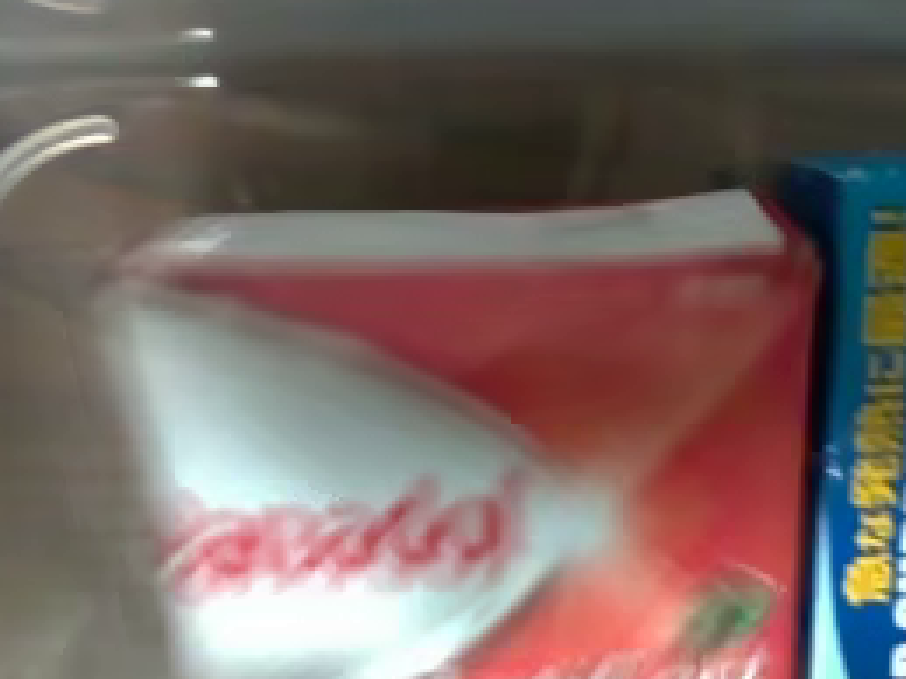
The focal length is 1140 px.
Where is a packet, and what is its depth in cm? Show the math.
Position in the image: (466, 404)
Opposite edges: (165, 607), (798, 541)
Size in the image = sqrt((798 - 165)**2 + (607 - 541)**2) = 636 px
Real size ~ 6.7 cm
Depth = focal length * real size / size in the image = 1140 * 6.7 / 636 = 12.0 cm
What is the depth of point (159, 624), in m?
0.157
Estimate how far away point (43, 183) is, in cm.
14.3
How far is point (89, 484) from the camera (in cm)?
15.2
